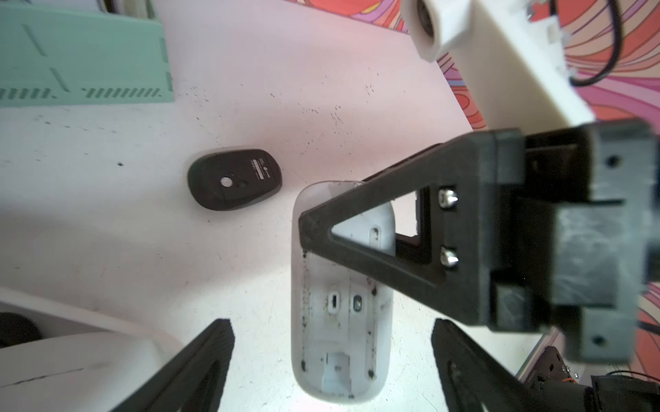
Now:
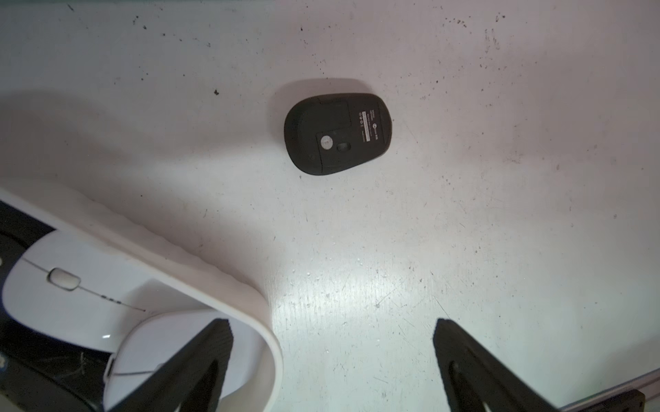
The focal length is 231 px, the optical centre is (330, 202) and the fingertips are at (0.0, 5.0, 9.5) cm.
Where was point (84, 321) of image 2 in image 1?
out of view
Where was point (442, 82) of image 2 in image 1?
[312, 143]
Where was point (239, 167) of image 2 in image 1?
[145, 221]
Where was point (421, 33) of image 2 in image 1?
[289, 117]
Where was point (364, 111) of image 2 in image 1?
[255, 159]
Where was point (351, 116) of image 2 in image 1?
[244, 163]
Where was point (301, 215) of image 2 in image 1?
[214, 255]
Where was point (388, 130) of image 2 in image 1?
[278, 172]
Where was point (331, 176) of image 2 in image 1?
[237, 213]
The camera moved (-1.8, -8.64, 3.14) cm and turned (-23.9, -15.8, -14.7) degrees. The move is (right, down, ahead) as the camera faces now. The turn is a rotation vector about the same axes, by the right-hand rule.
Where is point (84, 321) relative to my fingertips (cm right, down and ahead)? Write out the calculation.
Same point in image 1: out of view, so can't triangulate
Estimated depth ≈ 13.7 cm
Right of the camera ≈ -14.7 cm
Down from the camera ≈ 6.6 cm
From the fingertips = (right, down, depth) - fingertips = (-14.7, 6.6, 13.7) - (0.0, 5.0, 9.5) = (-14.7, 1.6, 4.2) cm
Between the fingers? no
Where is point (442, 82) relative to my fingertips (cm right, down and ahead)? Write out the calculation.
Same point in image 1: (312, 143)
Lens distortion: small
Corrected for the turn = (312, 143) rotated by (23.9, 15.8, 14.7) degrees = (415, 22)
Parallax in y = 22 - 82 = -60 px
Pixels from centre = 22 - 202 = -180 px
Depth = (focal length × move down - pixels from centre × move ahead) / parallax = (231 × (-8.64) - (-180) × 3.14) / (-60) = (-1995.84 - (-565.2)) / (-60) = -1430.64 / (-60) = 23.8 cm
Right of the camera ≈ 11.6 cm
Down from the camera ≈ -11.6 cm
From the fingertips = (right, down, depth) - fingertips = (11.6, -11.6, 23.8) - (0.0, 5.0, 9.5) = (11.6, -16.6, 14.3) cm
Between the fingers? no
